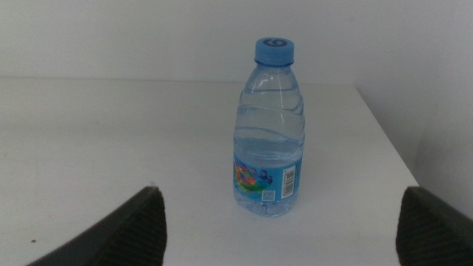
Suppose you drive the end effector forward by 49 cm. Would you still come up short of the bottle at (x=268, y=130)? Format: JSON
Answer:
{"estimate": false}
